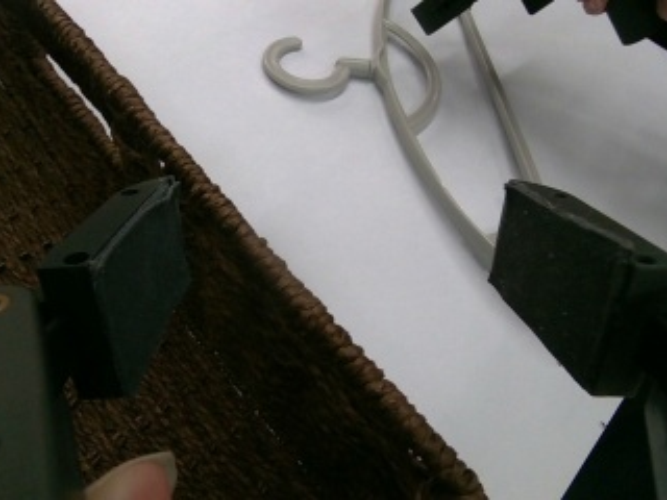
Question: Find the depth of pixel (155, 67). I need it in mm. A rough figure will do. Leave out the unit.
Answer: 300

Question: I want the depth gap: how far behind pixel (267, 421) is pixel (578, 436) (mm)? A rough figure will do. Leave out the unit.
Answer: 42

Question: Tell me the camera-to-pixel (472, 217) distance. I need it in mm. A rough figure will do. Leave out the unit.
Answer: 300

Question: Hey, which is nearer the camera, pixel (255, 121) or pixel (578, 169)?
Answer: pixel (255, 121)

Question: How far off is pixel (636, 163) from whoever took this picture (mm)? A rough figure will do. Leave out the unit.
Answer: 372

